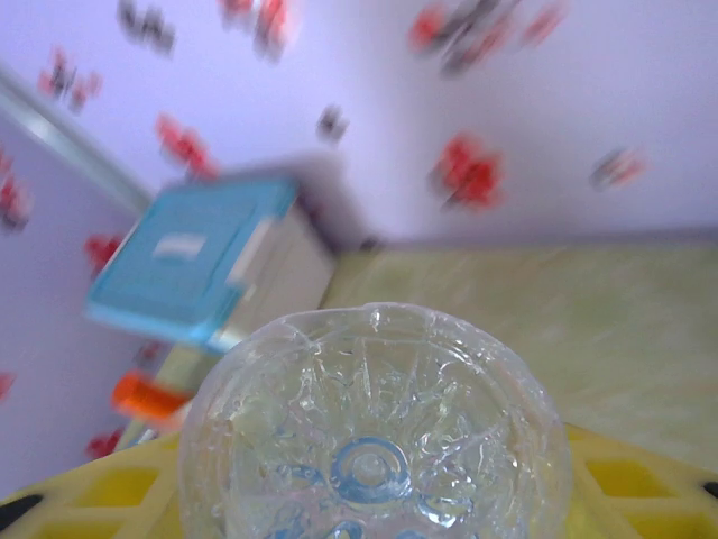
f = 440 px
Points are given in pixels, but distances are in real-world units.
The estimated distance from the spot at pixel (x=129, y=220) to the spot at pixel (x=451, y=76) is 657 mm.
The distance from the camera to the spot at pixel (x=478, y=441) comes out to 73 mm.
The camera depth at the spot at pixel (x=333, y=94) is 488 mm.
Given the spot at pixel (x=524, y=356) and the spot at pixel (x=458, y=53), the farther one from the lens is the spot at pixel (x=524, y=356).
Between the spot at pixel (x=495, y=394) and the spot at pixel (x=129, y=220), the nearer to the camera turns out to be the spot at pixel (x=495, y=394).
